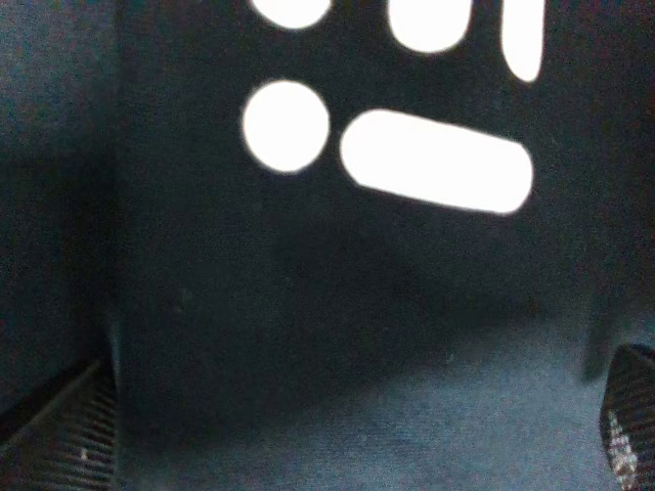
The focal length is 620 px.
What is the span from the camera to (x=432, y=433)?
13.6cm

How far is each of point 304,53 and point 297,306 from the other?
47mm

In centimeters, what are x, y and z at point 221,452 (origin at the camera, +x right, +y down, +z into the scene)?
(-2.1, 4.2, 12.5)

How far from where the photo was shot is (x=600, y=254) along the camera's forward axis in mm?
133

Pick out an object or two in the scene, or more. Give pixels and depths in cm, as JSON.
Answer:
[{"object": "lettering", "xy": [435, 160], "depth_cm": 12.0}]

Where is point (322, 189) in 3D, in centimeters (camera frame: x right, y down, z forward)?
(-0.1, -1.0, 11.7)

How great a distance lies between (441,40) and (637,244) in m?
0.06

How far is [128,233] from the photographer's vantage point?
112 mm

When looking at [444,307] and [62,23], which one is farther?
[444,307]

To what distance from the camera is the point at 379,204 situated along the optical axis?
120 millimetres

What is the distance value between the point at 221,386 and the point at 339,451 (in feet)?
0.10

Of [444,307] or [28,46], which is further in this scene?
[444,307]

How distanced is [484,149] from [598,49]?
0.093ft

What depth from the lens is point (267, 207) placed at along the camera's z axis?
4.54 inches

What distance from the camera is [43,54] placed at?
10.2cm

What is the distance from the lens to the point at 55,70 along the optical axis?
0.337 feet

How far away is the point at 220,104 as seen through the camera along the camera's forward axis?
4.28 inches
